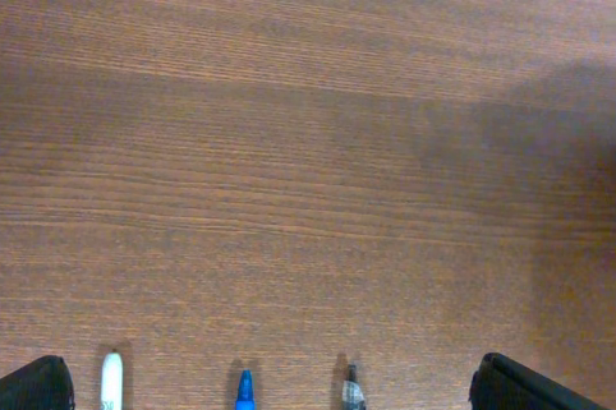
Looking at a transparency of this image from the side where it reads correctly, is the marker near 109,409 to the left or right? Format: JSON Answer: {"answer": "left"}
Would turning the camera to the right make the marker near 109,409 drift toward the edge of the frame? Format: JSON Answer: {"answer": "yes"}
